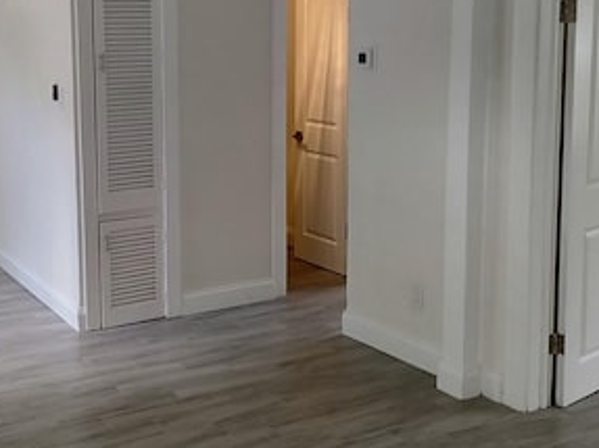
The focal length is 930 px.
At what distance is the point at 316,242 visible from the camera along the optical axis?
262 inches

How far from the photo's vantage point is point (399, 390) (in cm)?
446

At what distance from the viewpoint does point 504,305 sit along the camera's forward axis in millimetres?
4267

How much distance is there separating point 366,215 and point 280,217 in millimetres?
971

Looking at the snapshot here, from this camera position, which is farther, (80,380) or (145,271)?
(145,271)

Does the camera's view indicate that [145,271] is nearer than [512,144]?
No

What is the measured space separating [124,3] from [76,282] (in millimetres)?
1577

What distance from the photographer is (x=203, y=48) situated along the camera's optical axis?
5.27 meters

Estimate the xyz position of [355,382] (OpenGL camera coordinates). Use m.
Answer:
(0.26, -0.75, -4.55)

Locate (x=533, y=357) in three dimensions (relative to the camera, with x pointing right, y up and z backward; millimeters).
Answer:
(1003, -572, -4228)

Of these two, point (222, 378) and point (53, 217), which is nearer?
point (222, 378)

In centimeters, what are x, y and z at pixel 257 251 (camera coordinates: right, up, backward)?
(-26, -16, -574)

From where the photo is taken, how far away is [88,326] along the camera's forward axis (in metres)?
5.17

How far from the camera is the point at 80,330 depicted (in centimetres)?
516

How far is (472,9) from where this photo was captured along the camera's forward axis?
402 centimetres

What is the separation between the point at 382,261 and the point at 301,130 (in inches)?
80.1

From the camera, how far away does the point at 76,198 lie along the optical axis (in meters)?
5.01

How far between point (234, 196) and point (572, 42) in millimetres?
2296

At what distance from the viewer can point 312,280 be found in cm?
629

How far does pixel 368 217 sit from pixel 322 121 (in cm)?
170

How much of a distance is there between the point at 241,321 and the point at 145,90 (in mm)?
1435
